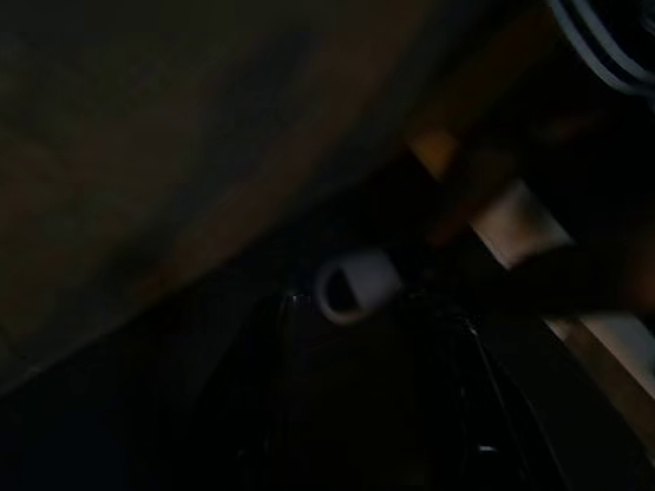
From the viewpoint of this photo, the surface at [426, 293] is 10.2 centimetres away.
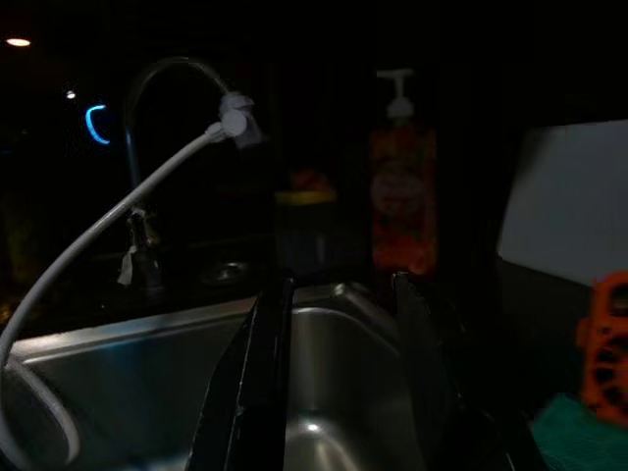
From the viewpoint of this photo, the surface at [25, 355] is 45.9 centimetres away.
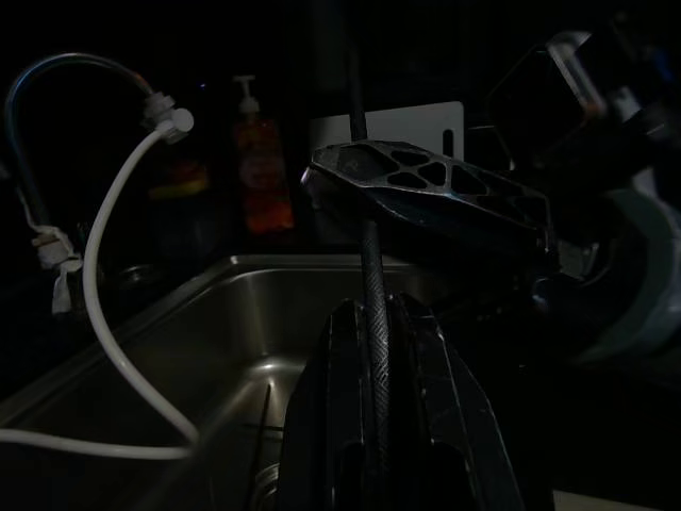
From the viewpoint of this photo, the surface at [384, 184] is 10.2 centimetres away.
